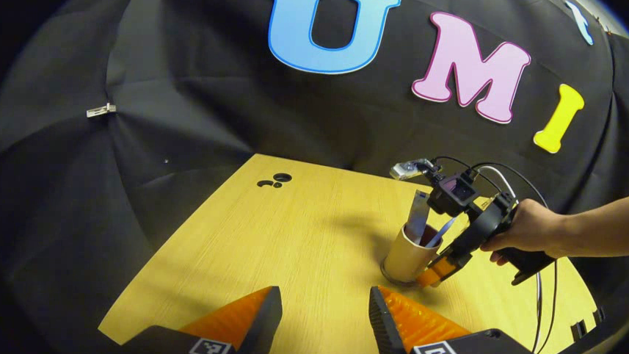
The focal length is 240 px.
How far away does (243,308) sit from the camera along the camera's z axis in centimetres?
11.0

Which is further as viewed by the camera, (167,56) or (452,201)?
(167,56)

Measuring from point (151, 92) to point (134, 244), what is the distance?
1.622 feet

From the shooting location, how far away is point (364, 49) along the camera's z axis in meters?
0.503

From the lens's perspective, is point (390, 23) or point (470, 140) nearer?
point (390, 23)

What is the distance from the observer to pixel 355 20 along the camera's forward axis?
0.461 m

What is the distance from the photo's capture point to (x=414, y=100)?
57.5cm

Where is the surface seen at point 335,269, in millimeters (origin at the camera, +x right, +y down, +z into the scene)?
(35, 185, 387)

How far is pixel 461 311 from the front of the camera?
29.7 centimetres

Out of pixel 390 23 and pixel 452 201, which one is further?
pixel 390 23

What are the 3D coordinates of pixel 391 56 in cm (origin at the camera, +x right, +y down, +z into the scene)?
(19.1, -35.6, 51.0)

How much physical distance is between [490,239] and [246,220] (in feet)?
1.472

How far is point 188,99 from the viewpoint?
579 mm

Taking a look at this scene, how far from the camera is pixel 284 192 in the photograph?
0.605m

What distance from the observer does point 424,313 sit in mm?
97

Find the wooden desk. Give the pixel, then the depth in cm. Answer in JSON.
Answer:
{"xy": [301, 247], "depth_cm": 42.8}

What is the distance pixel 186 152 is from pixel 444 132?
776 millimetres

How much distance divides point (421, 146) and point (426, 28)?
403 mm

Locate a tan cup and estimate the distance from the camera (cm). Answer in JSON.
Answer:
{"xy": [406, 257], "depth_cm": 34.7}
